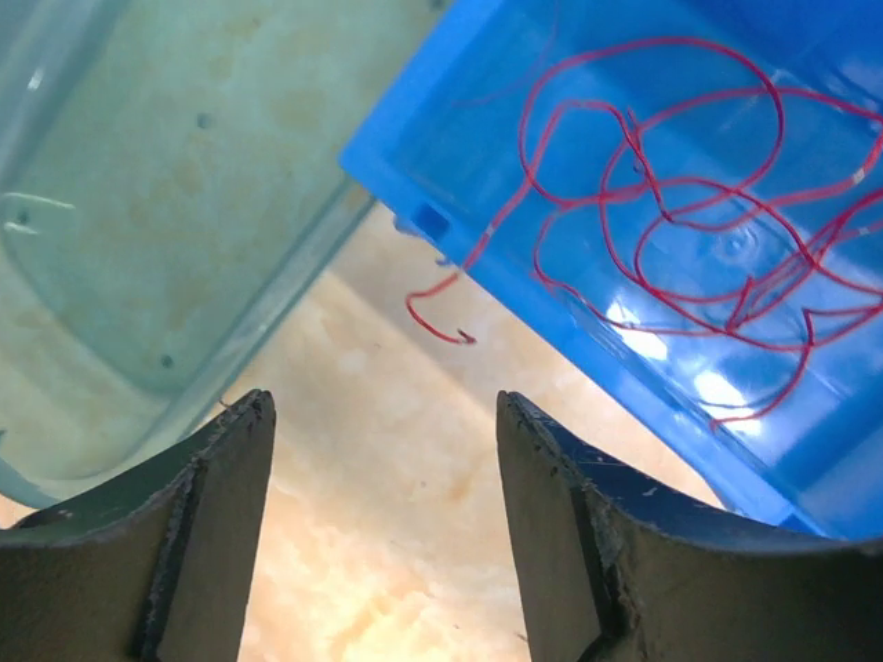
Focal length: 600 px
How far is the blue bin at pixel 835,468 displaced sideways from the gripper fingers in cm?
right 19.2 cm
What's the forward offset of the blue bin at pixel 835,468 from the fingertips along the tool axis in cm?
roughly 3.6 cm
